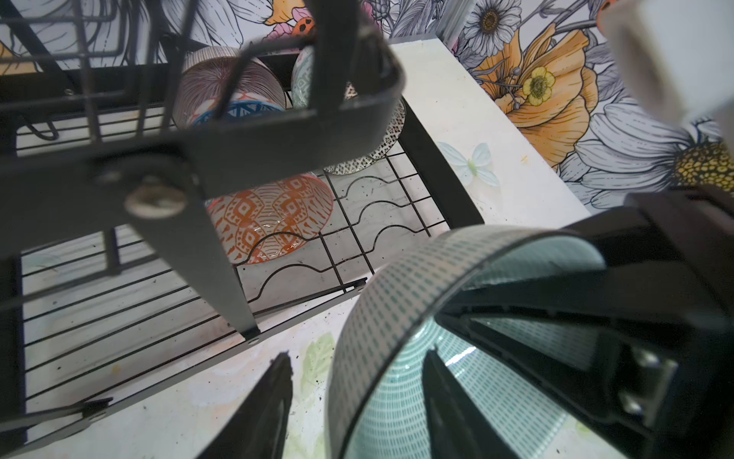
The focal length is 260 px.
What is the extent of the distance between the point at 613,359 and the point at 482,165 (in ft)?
1.274

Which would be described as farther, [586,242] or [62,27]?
[62,27]

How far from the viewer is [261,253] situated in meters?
0.268

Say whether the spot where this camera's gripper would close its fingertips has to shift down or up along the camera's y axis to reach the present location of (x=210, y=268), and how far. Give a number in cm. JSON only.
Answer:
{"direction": "up", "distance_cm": 3.9}

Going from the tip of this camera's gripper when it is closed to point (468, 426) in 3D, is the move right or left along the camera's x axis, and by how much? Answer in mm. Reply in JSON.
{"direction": "right", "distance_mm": 28}

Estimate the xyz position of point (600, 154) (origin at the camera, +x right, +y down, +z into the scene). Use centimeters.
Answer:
(44.4, -11.4, 47.1)

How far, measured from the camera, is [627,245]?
88 millimetres

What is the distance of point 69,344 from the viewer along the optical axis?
0.695ft

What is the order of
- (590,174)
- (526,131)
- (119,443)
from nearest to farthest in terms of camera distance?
(119,443)
(590,174)
(526,131)

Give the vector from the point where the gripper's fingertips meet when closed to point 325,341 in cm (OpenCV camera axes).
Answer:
(-3.2, 6.4, 16.9)

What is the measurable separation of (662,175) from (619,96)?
13.9 centimetres

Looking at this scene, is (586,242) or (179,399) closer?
(586,242)

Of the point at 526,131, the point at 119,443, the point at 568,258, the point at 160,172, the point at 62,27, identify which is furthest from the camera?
the point at 526,131

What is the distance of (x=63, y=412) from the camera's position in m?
0.141

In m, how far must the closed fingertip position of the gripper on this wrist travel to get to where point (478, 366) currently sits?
0.077

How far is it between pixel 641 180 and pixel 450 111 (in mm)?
340

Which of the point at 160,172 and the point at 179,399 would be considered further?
the point at 179,399

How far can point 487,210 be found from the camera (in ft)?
1.292

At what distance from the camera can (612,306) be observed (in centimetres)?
7.5

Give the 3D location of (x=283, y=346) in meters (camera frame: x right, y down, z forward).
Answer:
(-0.072, 0.115, 0.251)

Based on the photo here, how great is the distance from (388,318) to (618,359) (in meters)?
0.084

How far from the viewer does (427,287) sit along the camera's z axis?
65mm

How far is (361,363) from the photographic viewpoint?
6.5cm

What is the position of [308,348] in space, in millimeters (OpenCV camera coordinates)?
(-49, 118, 256)

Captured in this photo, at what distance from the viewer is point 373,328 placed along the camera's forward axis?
6.9 cm

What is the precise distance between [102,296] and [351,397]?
284mm

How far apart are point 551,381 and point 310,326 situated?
0.695 ft
